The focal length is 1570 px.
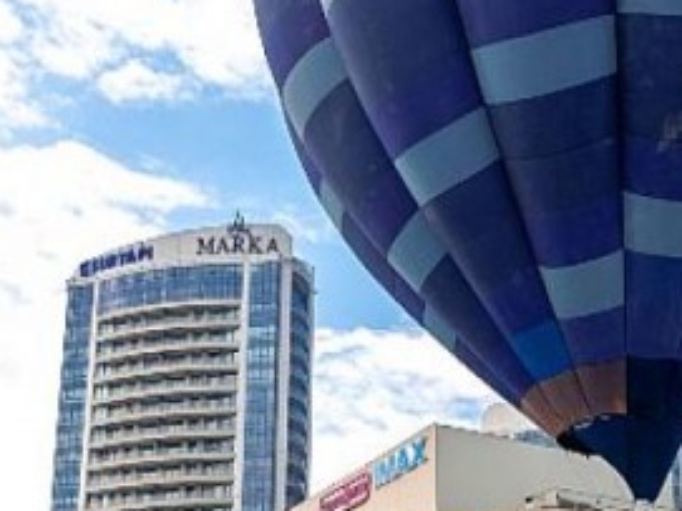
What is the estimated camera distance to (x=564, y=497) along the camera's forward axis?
6947 cm

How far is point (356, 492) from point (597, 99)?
52.3m

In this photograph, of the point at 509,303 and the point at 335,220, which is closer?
the point at 509,303

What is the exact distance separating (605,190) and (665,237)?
1.18m

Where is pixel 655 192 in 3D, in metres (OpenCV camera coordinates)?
(4.77, -0.95, 23.74)

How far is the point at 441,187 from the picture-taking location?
2506 centimetres

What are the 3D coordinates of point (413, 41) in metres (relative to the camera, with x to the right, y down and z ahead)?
(1.14, -3.34, 24.60)

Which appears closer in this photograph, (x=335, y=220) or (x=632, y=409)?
(x=632, y=409)

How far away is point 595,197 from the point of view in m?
23.8

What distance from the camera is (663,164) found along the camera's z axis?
23680mm

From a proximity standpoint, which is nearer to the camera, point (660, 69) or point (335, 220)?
point (660, 69)

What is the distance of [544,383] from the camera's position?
81.6ft

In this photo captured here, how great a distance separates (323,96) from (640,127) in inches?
236

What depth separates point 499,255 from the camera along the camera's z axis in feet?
81.3

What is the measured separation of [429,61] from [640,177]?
3.74 m

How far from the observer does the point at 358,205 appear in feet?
89.4

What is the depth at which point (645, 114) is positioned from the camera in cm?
2358

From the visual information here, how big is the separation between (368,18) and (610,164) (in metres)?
4.54

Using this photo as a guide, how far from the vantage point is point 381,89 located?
82.8ft

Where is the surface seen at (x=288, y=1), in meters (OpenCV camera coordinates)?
(-0.92, -4.44, 27.55)

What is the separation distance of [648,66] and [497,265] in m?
3.93
